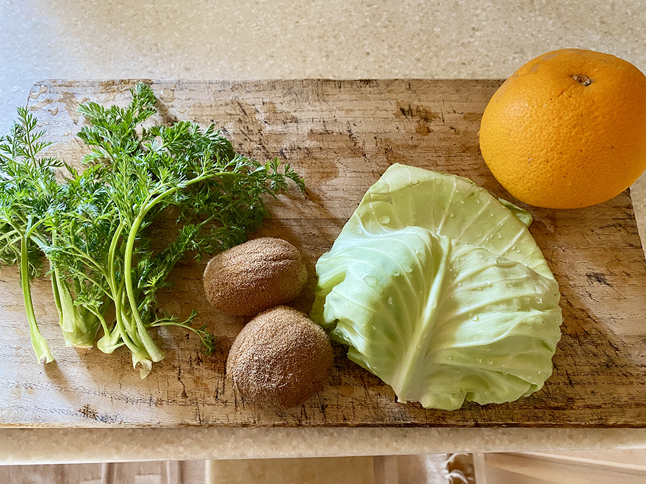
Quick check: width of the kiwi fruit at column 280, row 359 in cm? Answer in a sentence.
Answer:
A grasp on the kiwi fruit at column 280, row 359 requires a jaw opening of about 5.1 cm.
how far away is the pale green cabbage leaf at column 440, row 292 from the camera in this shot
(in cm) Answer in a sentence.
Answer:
From the viewpoint of this photo, the pale green cabbage leaf at column 440, row 292 is 37.8 cm away.
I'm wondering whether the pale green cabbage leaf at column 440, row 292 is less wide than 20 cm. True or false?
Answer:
True
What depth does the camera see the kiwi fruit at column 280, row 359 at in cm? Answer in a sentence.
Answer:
The kiwi fruit at column 280, row 359 sits 37.8 cm from the camera.
